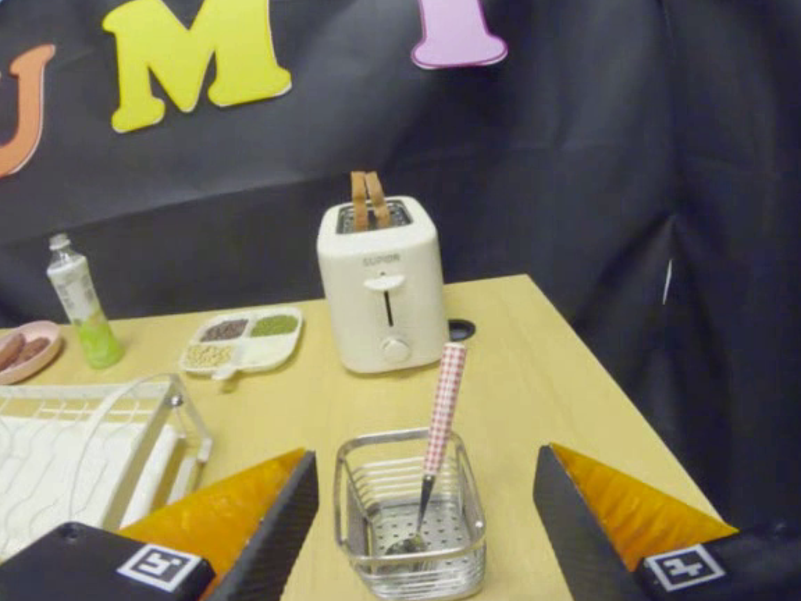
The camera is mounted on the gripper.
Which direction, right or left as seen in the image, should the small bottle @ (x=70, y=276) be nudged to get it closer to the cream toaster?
right
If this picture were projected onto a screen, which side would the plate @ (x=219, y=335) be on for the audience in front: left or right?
left
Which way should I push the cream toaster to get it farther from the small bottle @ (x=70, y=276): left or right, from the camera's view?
right
